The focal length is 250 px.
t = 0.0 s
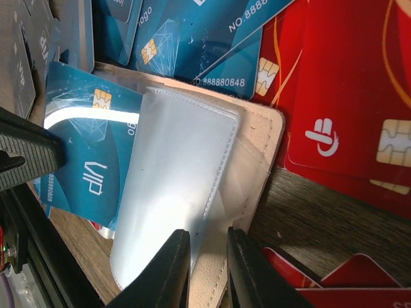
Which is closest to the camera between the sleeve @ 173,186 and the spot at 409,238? spot at 409,238
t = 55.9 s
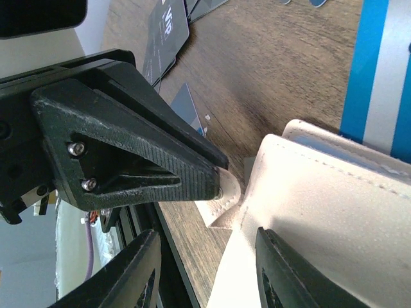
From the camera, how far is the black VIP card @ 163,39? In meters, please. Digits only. 0.228
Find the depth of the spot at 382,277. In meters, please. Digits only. 0.064
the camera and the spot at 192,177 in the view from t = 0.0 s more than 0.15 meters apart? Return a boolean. false
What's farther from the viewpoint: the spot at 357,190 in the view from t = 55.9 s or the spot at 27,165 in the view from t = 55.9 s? spot at 27,165 in the view from t = 55.9 s
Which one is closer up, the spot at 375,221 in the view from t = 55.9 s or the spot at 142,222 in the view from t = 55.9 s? spot at 375,221 in the view from t = 55.9 s
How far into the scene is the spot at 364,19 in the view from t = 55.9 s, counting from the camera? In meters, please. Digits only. 0.090
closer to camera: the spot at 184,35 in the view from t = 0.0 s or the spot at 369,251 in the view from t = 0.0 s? spot at 369,251 in the view from t = 0.0 s
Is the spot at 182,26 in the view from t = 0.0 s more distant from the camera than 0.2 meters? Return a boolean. false
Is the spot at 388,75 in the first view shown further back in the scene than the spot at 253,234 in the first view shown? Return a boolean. false
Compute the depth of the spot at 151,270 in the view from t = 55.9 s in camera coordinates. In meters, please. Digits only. 0.087
